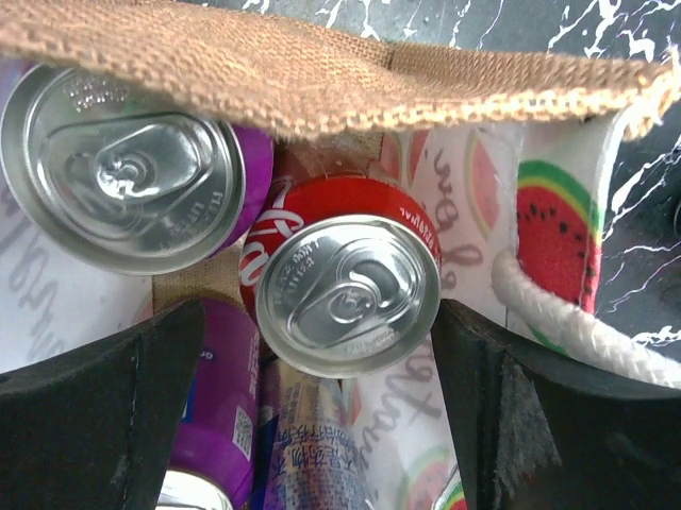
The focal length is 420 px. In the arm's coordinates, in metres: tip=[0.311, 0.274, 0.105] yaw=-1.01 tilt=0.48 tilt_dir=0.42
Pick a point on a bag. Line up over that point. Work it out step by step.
Bag: at (292, 79)
Going straight down, the gripper lands at: (318, 305)
Offset right in the image ≈ -0.007 m
Offset up in the image ≈ 0.074 m
Image right, in the arm's axes = (cos(yaw), sin(yaw)) = (cos(-1.01), sin(-1.01)) = (0.532, -0.847)
Image up, in the arm's axes = (-sin(yaw), cos(yaw)) = (0.847, 0.532)
Move = offset right × image right + offset up × image up = -0.007 × (0.532, -0.847) + 0.074 × (0.847, 0.532) = (0.059, 0.045) m
Target = tip + move = (0.311, 0.274) + (0.059, 0.045) = (0.370, 0.319) m
Distance to move = √(0.059² + 0.045²) = 0.074 m
Lined up before the move (within 0.02 m)? 0.074 ≥ 0.02, so no
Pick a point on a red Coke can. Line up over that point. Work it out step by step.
Red Coke can: at (338, 266)
Going straight down, the gripper lands at: (318, 305)
Offset right in the image ≈ 0.004 m
Offset up in the image ≈ 0.027 m
Image right, in the arm's axes = (cos(yaw), sin(yaw)) = (cos(-1.01), sin(-1.01)) = (0.532, -0.847)
Image up, in the arm's axes = (-sin(yaw), cos(yaw)) = (0.847, 0.532)
Move = offset right × image right + offset up × image up = 0.004 × (0.532, -0.847) + 0.027 × (0.847, 0.532) = (0.025, 0.011) m
Target = tip + move = (0.311, 0.274) + (0.025, 0.011) = (0.336, 0.285) m
Distance to move = √(0.025² + 0.011²) = 0.027 m
Lined up before the move (within 0.02 m)? 0.027 ≥ 0.02, so no
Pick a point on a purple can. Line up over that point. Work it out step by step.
Purple can: at (214, 451)
Going straight down, the gripper lands at: (318, 305)
Offset right in the image ≈ -0.040 m
Offset up in the image ≈ -0.050 m
Image right, in the arm's axes = (cos(yaw), sin(yaw)) = (cos(-1.01), sin(-1.01)) = (0.532, -0.847)
Image up, in the arm's axes = (-sin(yaw), cos(yaw)) = (0.847, 0.532)
Move = offset right × image right + offset up × image up = -0.040 × (0.532, -0.847) + (-0.050) × (0.847, 0.532) = (-0.064, 0.007) m
Target = tip + move = (0.311, 0.274) + (-0.064, 0.007) = (0.247, 0.281) m
Distance to move = √((-0.064)² + 0.007²) = 0.064 m
Lined up before the move (within 0.02 m)? 0.064 ≥ 0.02, so no
